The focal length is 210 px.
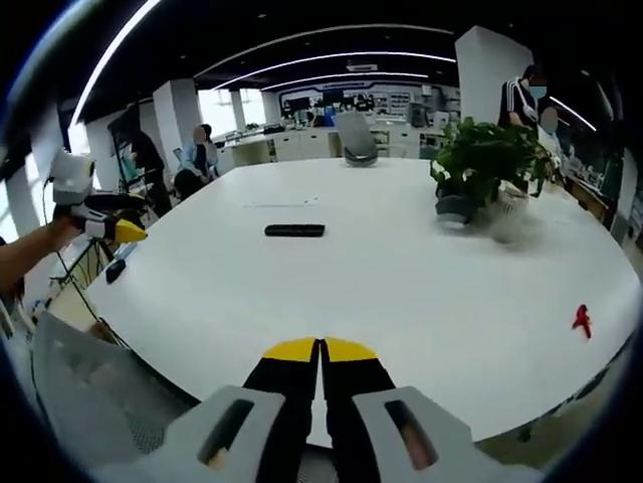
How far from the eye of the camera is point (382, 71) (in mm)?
3501

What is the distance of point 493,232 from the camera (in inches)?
15.75

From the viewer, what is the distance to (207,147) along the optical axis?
70.02 inches

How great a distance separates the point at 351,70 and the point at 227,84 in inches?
112.40

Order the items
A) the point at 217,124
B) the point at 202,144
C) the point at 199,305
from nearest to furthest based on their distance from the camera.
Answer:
the point at 199,305, the point at 202,144, the point at 217,124

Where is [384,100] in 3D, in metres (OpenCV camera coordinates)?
(1.514, -3.350, 4.028)

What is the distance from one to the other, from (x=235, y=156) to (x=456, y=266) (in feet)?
9.943

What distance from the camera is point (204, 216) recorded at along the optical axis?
2.237ft

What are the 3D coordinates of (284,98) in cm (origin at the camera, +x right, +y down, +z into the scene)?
(-91.1, -372.3, 452.2)

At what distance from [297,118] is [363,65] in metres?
1.885

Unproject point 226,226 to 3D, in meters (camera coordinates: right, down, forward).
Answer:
(-0.280, -0.046, 0.592)

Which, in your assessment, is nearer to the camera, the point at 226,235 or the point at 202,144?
the point at 226,235

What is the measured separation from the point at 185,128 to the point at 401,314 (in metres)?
4.189

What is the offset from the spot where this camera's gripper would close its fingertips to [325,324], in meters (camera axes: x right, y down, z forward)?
(-0.004, 0.067, 0.172)

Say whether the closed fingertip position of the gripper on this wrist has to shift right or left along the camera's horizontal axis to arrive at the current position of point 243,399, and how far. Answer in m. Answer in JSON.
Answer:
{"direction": "left", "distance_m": 0.037}

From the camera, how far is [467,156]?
0.407m

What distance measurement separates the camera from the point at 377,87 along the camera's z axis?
12.807 ft

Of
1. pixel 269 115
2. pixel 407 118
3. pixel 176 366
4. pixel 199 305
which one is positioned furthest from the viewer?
pixel 269 115

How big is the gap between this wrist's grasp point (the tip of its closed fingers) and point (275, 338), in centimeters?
19.6

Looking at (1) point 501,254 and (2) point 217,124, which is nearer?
(1) point 501,254

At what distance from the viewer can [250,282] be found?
15.36 inches

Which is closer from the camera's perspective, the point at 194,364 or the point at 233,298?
the point at 194,364

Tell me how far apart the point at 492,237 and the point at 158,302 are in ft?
2.633

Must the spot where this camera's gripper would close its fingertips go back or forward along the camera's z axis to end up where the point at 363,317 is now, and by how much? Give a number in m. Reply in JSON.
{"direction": "forward", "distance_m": 0.172}

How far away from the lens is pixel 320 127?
8.260ft

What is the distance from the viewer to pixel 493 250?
365mm

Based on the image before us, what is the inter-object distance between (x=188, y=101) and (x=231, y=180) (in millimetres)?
3504
